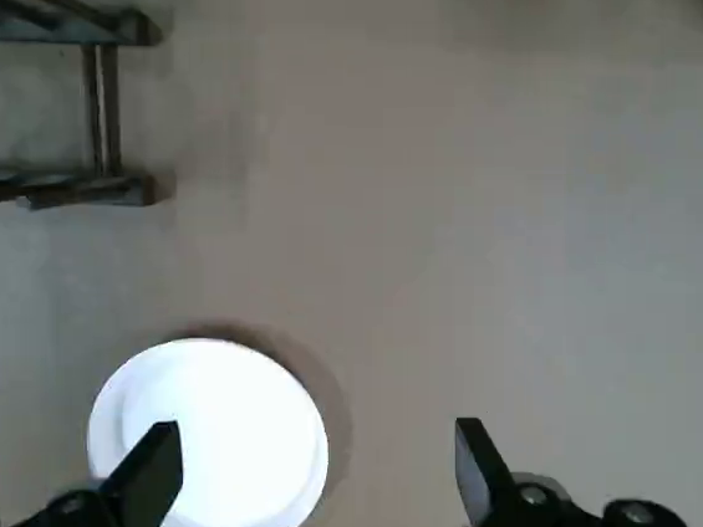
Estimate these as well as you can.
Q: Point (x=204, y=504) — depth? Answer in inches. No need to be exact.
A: The estimated depth of point (x=204, y=504) from the camera is 16 in.
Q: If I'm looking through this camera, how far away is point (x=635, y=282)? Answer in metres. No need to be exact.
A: Point (x=635, y=282) sits 0.35 m from the camera.
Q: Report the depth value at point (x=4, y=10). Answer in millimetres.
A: The z-distance from the camera to point (x=4, y=10) is 269 mm.
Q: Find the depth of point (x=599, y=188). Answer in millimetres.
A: The estimated depth of point (x=599, y=188) from the camera is 333 mm.
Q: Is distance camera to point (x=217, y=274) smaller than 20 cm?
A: No.
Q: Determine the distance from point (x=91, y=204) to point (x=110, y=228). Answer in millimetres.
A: Point (x=110, y=228) lies at a distance from point (x=91, y=204) of about 21 mm.
